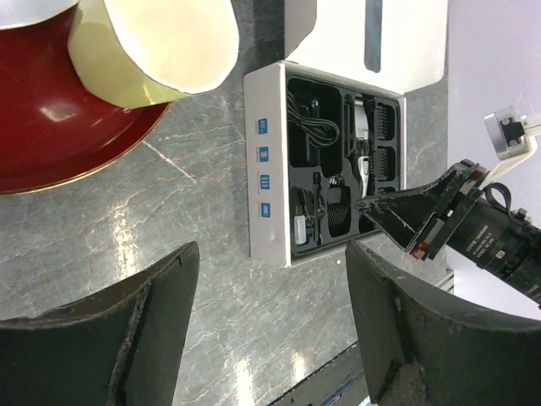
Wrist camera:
Q: How far is the red plate at (61, 133) from where the fingertips are? [centimetres]
A: 19.6
Q: How far is the white cardboard box at (318, 24) from where the fingertips are? [centimetres]
A: 21.7
Q: How far is the yellow cup at (110, 46) from where the fingertips are? [centimetres]
A: 13.5
